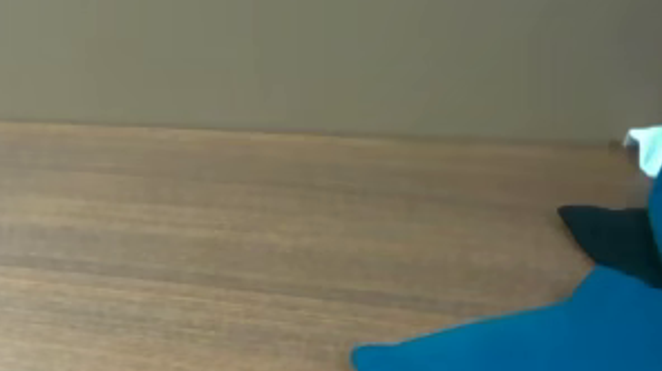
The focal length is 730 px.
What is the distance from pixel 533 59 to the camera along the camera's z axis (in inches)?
23.32

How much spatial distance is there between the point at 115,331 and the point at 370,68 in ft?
1.031

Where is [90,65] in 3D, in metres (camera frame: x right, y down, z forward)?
(-0.215, -0.107, 0.620)

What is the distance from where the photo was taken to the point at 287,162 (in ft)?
1.937

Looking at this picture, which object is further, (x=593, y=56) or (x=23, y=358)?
(x=593, y=56)

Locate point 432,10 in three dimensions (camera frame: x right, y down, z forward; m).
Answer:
(0.076, -0.136, 0.576)

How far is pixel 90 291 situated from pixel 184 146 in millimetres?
210

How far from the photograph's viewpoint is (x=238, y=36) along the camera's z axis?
59.7 centimetres

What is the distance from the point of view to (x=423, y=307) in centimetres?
43.1

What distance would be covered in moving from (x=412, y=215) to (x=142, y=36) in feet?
0.901

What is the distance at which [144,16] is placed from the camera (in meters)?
0.592

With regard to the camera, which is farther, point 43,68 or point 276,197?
point 43,68

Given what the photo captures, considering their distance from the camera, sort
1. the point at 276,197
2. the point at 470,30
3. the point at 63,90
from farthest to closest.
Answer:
the point at 63,90 → the point at 470,30 → the point at 276,197

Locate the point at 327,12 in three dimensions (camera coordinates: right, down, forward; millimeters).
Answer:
(-4, -139, 581)

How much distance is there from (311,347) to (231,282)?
74mm

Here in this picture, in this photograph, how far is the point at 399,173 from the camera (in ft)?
1.900

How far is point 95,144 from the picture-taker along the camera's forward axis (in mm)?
613

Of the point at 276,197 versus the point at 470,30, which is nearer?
the point at 276,197

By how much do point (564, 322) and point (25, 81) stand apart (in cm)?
48.8

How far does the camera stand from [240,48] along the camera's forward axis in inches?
23.71

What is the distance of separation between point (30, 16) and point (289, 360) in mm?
401

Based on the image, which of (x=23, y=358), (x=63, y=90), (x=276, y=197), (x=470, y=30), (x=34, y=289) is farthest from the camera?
(x=63, y=90)

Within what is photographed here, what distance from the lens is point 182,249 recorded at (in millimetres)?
472
